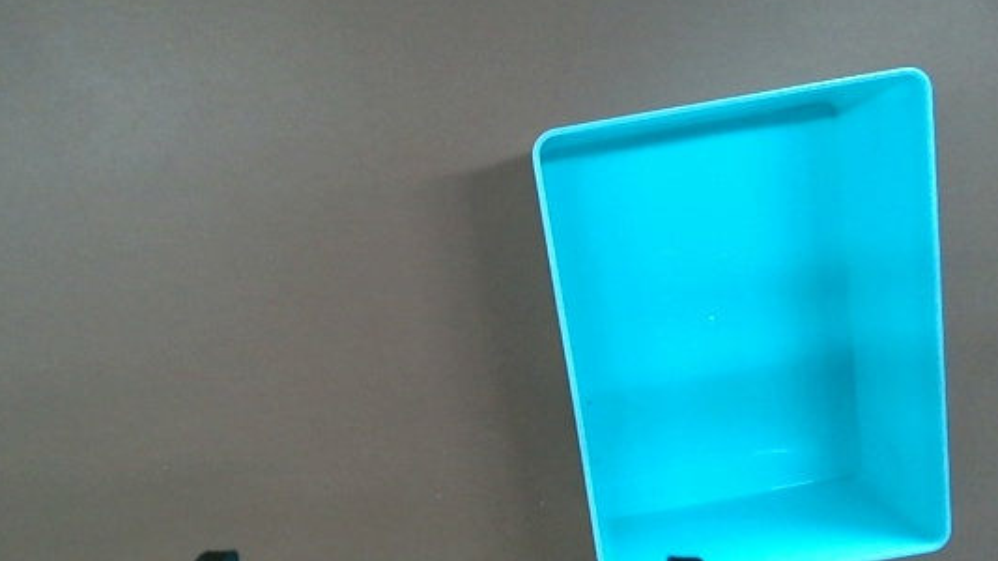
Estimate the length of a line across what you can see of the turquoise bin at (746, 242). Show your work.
Actual span ≈ 25.4 cm
Edges: (568, 369), (941, 308)
Span in pixels = √((941 - 568)² + (369 - 308)²) = 378 px
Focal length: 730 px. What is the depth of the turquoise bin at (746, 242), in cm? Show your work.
Depth = focal length · actual span / span in pixels = 730 · 25.4 / 378 = 49.1 cm
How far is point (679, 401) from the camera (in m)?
0.565
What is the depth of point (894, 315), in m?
0.497
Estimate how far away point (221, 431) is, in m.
0.559
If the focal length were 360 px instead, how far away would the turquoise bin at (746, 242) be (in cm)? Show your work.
Depth = focal length · actual span / span in pixels = 360 · 25.4 / 378 = 24.2 cm
